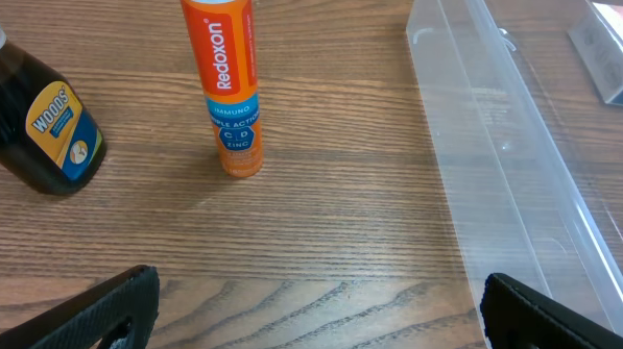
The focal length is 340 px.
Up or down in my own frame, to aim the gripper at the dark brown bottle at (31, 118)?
up
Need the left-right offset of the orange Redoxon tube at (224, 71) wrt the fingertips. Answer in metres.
0.04 metres left
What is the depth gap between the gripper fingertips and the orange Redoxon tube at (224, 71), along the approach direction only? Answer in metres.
0.08 metres
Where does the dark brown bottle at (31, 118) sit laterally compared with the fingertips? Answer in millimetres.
139 millimetres left
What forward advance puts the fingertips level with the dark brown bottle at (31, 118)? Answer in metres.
0.08 metres
